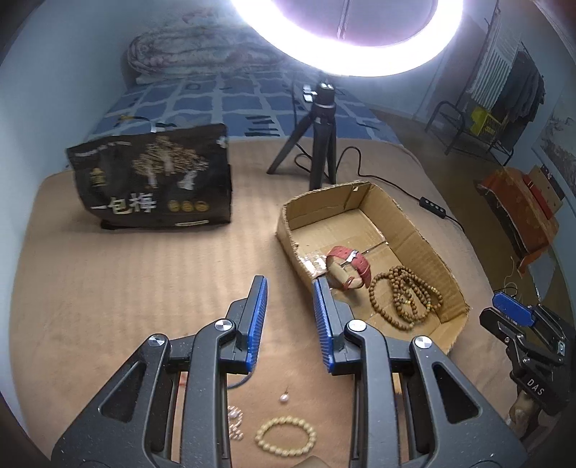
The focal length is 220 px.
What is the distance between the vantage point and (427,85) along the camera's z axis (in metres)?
1.366

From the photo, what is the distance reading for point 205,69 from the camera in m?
0.704

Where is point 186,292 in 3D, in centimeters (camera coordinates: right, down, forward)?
(-12.3, 7.9, 24.1)

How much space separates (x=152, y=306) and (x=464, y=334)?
0.464 meters

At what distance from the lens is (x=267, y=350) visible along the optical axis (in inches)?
8.55

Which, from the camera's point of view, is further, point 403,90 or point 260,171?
point 403,90

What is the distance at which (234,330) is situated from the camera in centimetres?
7.4

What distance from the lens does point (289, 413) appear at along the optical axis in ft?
0.579

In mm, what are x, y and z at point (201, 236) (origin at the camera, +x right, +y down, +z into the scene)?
(-120, 13, 289)

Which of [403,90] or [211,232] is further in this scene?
[403,90]

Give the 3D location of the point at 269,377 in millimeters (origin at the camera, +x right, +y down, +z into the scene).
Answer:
(-20, 162, 199)

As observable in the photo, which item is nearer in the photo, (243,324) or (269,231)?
(243,324)

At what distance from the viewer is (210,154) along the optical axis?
228 mm

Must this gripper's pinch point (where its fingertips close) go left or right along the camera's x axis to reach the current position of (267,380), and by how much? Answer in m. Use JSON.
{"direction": "left", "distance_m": 0.023}

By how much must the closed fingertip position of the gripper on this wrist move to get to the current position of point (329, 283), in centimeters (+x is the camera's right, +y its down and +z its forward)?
(5.2, 3.7, 14.1)

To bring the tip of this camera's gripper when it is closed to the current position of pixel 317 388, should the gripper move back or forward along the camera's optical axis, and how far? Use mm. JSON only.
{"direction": "forward", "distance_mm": 67}

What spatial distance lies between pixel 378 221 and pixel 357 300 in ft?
0.440

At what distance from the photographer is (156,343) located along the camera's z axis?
6.1 cm

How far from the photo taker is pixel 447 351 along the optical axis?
0.173 metres

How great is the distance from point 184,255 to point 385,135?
0.624 meters

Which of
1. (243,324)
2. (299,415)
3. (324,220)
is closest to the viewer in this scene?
(243,324)

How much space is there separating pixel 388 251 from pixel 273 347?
0.714 feet

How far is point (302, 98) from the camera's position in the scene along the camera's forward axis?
2.183 feet

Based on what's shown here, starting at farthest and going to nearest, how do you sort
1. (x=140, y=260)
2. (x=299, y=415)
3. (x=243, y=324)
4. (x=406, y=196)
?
1. (x=406, y=196)
2. (x=140, y=260)
3. (x=299, y=415)
4. (x=243, y=324)

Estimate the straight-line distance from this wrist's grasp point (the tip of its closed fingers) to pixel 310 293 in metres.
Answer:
0.145

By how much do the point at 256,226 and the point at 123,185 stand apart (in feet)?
0.646

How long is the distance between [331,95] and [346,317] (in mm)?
245
